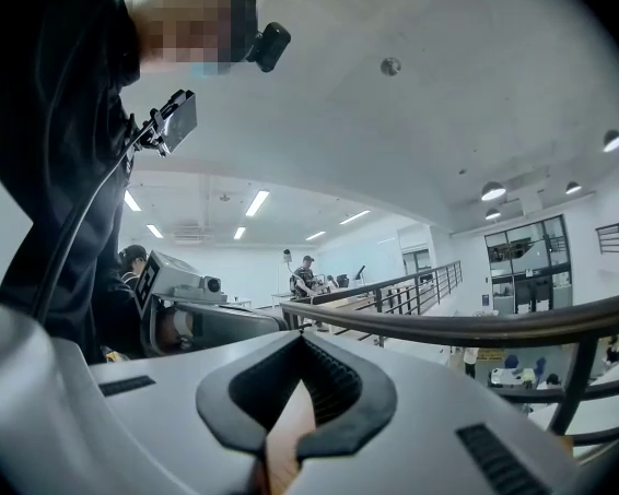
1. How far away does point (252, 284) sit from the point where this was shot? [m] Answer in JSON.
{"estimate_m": 6.105}
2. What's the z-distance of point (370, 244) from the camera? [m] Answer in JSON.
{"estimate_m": 5.798}
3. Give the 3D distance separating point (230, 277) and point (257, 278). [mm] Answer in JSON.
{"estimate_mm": 1061}
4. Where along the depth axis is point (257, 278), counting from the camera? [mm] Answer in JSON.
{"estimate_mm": 6233}
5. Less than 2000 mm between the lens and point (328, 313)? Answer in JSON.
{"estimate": true}
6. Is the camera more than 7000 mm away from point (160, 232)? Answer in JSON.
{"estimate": false}
